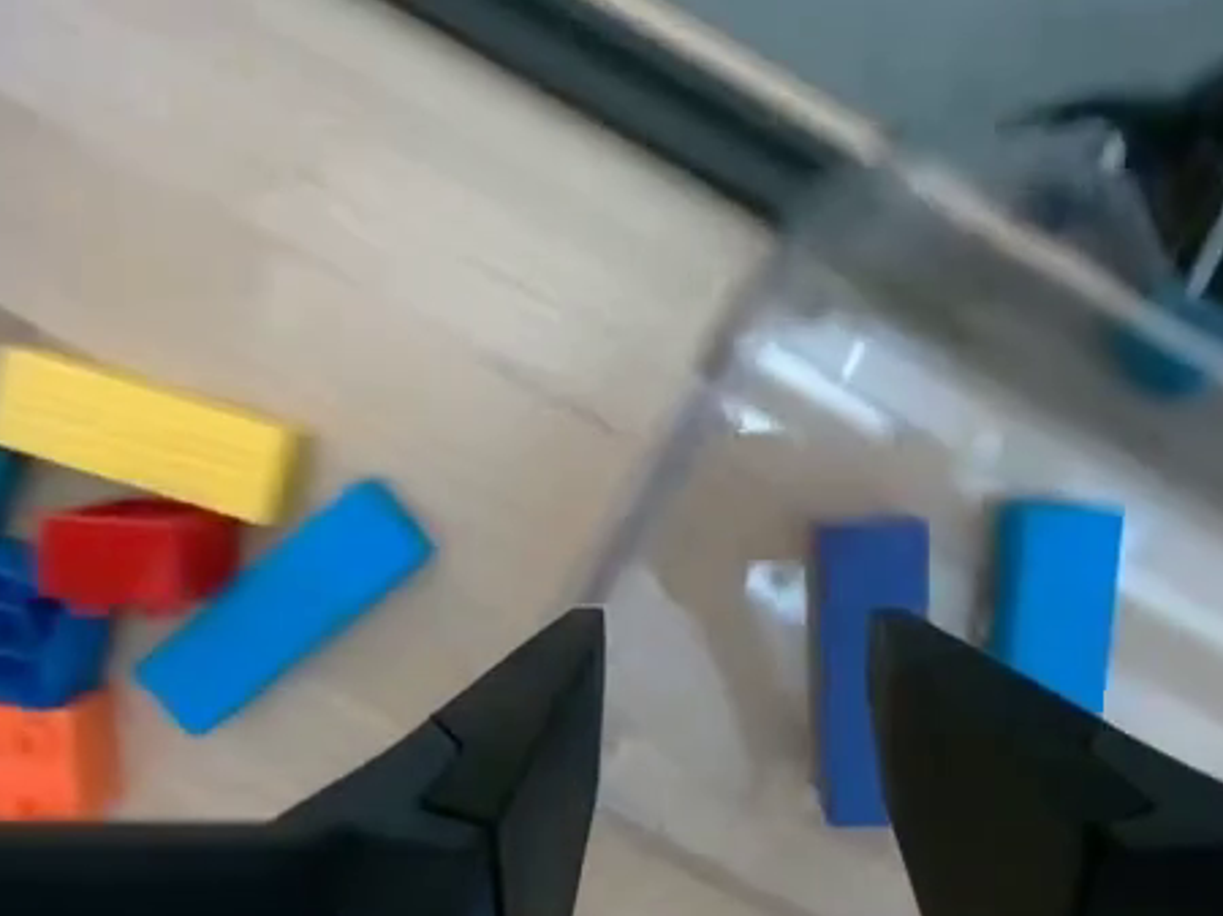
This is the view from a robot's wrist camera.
Query: Is the blue brick seen at column 354, row 550 wider than a width of 10 millimetres?
Result: yes
Query: Which way across the photo must the orange brick seen at column 33, row 770 be dragged so that it reaches the blue brick seen at column 354, row 550? Answer right or left.
Result: right
Query: If the blue brick seen at column 354, row 550 were slid to the orange brick seen at column 33, row 770, which way would it move in the image, down or up?
Result: down
